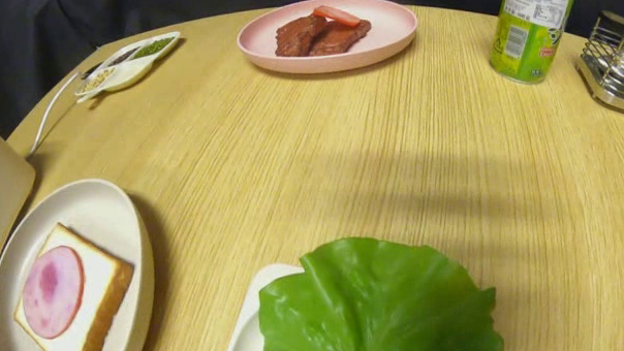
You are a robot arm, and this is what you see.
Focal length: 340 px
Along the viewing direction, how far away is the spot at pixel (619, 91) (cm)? It's 20.6cm away.
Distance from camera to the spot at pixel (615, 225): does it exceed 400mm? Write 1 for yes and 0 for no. 0
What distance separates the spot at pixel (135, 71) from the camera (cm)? 41.4cm from the camera.
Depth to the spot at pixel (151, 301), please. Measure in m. Depth: 0.180m.
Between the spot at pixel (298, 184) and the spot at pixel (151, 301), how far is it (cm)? I get 13.2cm.
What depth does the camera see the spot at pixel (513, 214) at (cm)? It's roughly 18.6cm from the lens.
